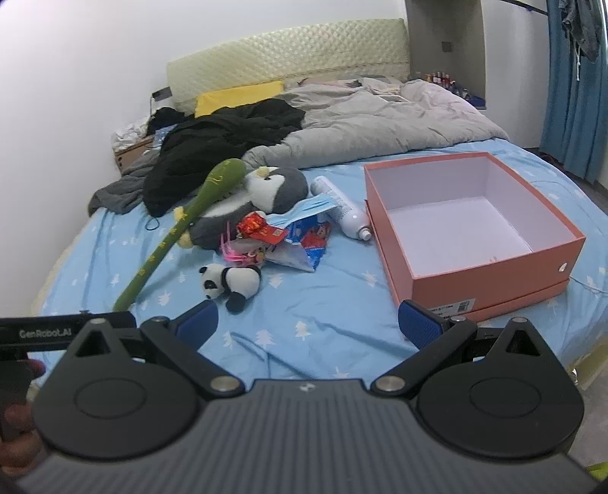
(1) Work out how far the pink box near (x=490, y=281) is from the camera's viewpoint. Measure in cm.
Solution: I'd estimate 30.0 cm.
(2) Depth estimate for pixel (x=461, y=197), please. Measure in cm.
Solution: 60.3 cm.
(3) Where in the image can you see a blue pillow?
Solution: No blue pillow in view, so I can't say.
